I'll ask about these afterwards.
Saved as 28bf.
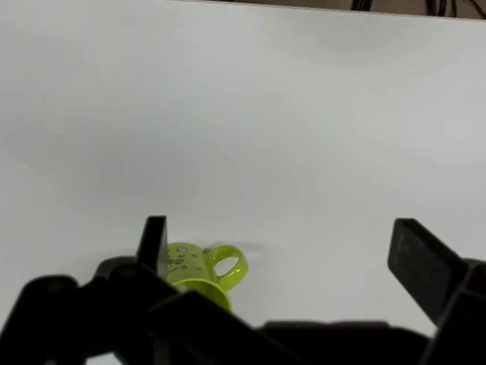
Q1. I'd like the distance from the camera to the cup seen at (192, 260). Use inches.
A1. 17.3 inches.

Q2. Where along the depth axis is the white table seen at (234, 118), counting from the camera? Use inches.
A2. 18.5 inches.

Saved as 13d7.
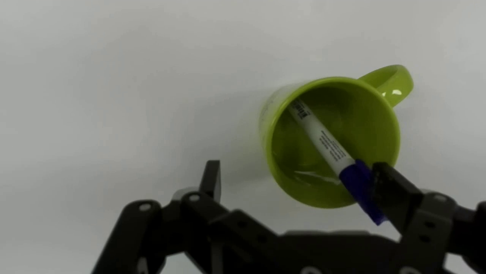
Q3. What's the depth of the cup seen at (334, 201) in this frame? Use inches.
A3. 7.6 inches.

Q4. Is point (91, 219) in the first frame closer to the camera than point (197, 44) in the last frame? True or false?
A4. False.

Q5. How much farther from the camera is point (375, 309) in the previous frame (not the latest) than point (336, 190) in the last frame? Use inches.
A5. 15.1 inches.

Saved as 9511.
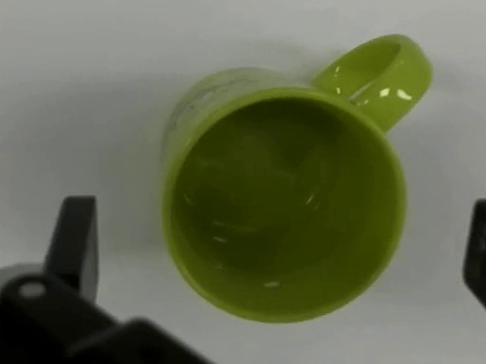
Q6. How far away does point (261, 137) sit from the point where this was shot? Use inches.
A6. 13.1 inches.

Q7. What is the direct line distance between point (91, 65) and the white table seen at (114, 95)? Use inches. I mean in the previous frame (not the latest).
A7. 1.3 inches.

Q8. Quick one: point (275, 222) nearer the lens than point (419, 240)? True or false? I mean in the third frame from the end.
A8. False.

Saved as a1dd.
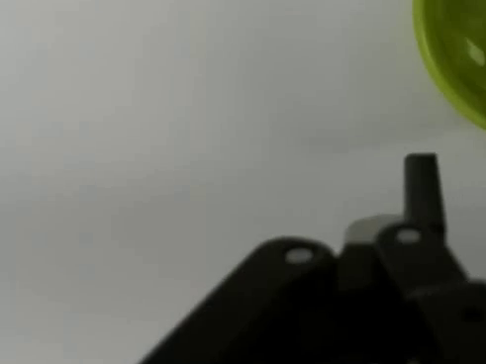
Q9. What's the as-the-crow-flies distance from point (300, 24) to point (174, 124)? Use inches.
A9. 2.8 inches.

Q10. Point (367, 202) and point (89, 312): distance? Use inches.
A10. 5.5 inches.

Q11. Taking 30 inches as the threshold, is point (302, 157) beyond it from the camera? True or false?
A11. False.

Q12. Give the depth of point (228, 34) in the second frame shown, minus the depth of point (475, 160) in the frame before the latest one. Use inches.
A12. -4.0 inches.

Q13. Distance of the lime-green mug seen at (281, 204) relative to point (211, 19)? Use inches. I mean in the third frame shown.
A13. 3.7 inches.

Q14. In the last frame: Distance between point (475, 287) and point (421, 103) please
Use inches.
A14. 8.4 inches.

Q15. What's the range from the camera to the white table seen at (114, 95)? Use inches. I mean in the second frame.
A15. 10.4 inches.

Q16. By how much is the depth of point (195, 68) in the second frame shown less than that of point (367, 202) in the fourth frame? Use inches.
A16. 2.3 inches.

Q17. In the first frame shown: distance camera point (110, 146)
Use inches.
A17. 17.2 inches.

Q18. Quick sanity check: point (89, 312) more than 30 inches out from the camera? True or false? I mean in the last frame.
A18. False.

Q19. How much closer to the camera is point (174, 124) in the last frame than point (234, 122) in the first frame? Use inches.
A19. 5.4 inches.

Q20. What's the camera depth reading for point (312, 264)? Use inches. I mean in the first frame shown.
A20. 21.5 inches.

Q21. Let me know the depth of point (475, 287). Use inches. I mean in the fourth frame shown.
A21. 4.0 inches.

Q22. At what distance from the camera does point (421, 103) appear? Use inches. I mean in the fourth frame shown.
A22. 11.9 inches.

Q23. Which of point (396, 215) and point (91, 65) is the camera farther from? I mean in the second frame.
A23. Point (91, 65).

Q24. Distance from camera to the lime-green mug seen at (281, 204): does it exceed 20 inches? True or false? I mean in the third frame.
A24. False.

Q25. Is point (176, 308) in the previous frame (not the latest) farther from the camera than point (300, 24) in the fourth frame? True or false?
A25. True.

